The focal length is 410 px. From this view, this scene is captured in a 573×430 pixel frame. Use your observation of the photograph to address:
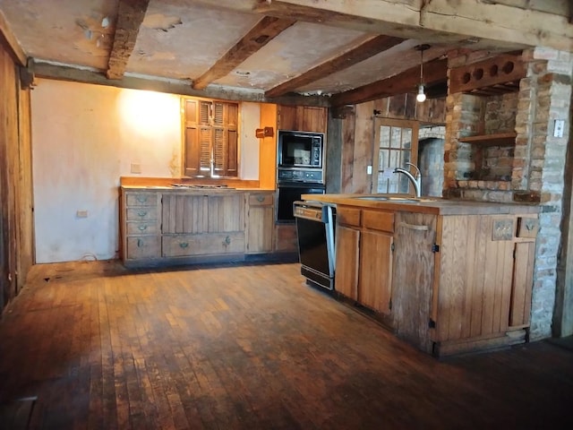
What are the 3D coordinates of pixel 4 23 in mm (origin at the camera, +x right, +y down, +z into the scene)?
(-2150, -1455, 3154)

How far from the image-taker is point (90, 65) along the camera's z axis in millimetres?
4488

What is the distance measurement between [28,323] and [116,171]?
2.64 metres

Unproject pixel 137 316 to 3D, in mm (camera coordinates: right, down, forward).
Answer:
(-1188, 810, 3303)

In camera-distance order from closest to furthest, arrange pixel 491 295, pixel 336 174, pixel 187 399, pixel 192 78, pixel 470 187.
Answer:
1. pixel 187 399
2. pixel 491 295
3. pixel 470 187
4. pixel 192 78
5. pixel 336 174

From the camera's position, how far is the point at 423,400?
2152mm

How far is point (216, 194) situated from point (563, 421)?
4118 millimetres

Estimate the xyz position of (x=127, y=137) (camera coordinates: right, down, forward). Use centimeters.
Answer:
(-205, -100, 534)

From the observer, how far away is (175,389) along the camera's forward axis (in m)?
2.20

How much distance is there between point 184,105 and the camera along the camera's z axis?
18.1ft

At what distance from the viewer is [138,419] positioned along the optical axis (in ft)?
6.30

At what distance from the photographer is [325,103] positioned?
5750mm

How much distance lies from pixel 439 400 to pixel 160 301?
247 cm

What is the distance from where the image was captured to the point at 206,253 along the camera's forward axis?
17.3 ft

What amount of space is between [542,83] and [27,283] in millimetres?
4851

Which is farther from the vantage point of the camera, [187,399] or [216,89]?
[216,89]

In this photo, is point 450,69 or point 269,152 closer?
point 450,69

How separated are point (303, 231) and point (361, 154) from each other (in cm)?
255

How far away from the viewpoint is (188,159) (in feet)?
18.4

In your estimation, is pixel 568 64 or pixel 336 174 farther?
pixel 336 174

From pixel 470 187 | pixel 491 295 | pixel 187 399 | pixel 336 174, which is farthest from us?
pixel 336 174

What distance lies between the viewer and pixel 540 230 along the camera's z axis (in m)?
2.95

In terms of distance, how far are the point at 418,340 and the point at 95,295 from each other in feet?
9.40
